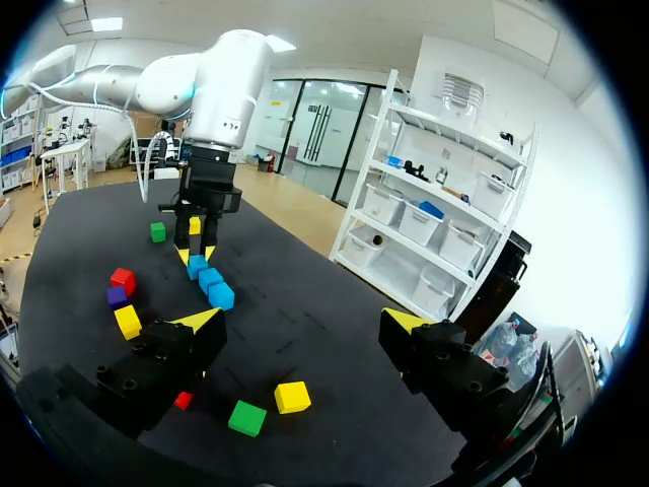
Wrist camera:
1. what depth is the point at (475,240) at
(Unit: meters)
1.083 m
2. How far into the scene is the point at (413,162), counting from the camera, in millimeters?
1667 mm
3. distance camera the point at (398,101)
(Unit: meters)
2.267 m
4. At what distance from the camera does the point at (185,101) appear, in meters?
0.231 m
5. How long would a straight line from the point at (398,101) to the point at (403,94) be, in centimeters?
13.4 cm
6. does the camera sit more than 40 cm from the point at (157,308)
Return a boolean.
False
